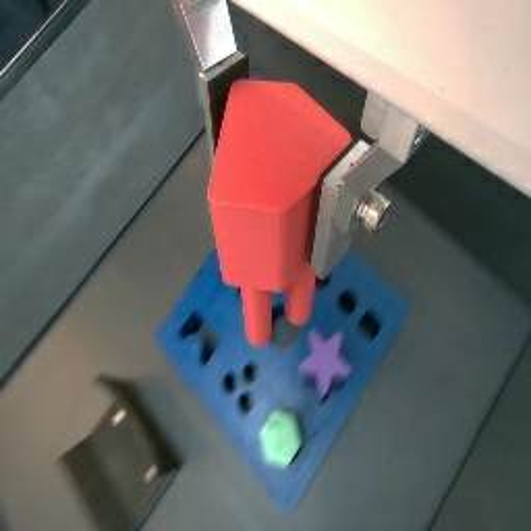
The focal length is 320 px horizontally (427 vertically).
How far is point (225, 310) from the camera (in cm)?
42.0
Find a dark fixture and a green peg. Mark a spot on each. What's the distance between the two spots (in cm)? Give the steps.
Dark fixture: at (117, 457), depth ~ 43.7 cm
Green peg: at (283, 434), depth ~ 32.5 cm
Offset in the image plane ~ 22.8 cm
Depth offset = 43.7 - 32.5 = 11.2 cm
Straight-line distance = sqrt(offset in the image plane**2 + depth offset**2) = sqrt(22.8**2 + 11.2**2) = 25.4 cm
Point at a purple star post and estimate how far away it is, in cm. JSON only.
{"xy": [326, 359], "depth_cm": 28.8}
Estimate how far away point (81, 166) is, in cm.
49.1
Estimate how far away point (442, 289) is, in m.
0.43
